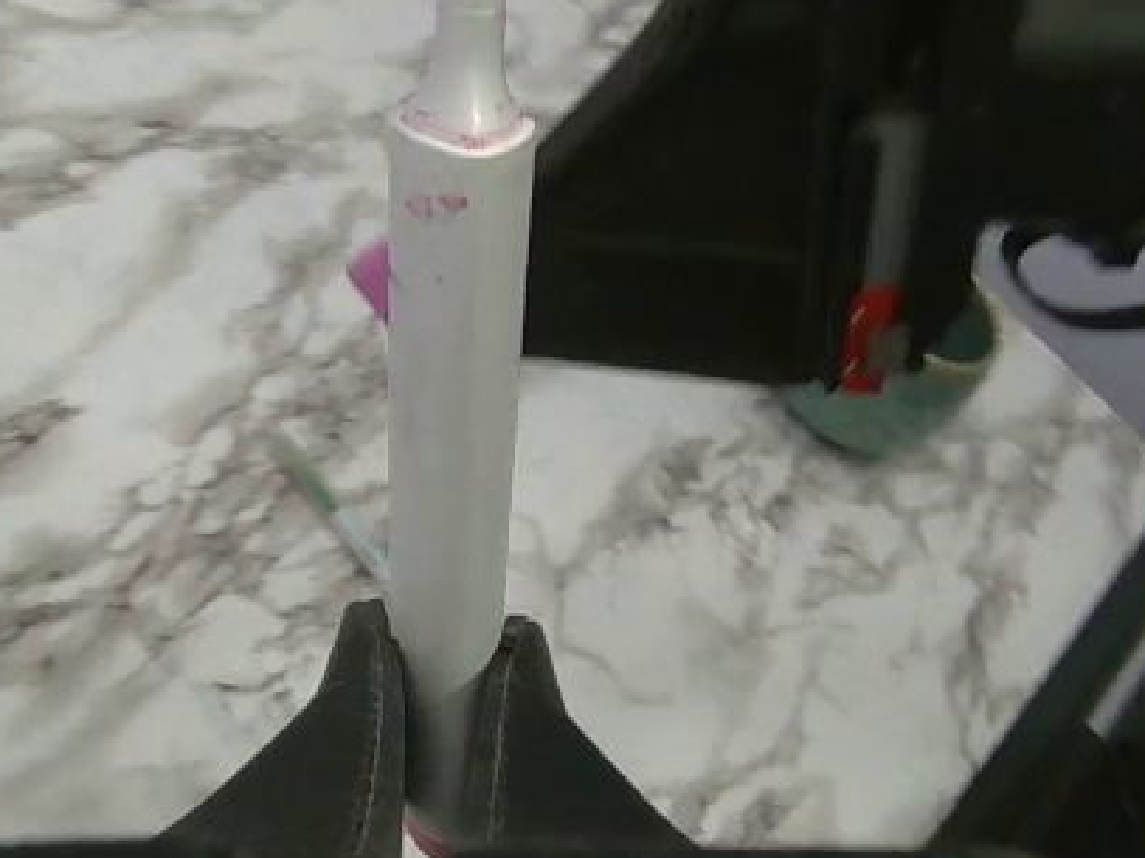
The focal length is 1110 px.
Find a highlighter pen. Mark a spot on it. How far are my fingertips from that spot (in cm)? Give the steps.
Where the fingertips would meet: at (469, 642), depth ≈ 14.9 cm
Highlighter pen: at (462, 136), depth ≈ 8.8 cm
Forward = object depth − fingertip depth = 8.8 − 14.9 = -6.1 cm
Right of the fingertips ≈ 0.2 cm
Down from the fingertips ≈ -4.8 cm
Straight-line distance = √(forward² + right² + down²) = √((-6.1)² + 0.2² + (-4.8)²) = 7.8 cm
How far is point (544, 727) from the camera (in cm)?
10.0
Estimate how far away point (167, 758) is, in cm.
39.6
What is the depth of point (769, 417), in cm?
60.4
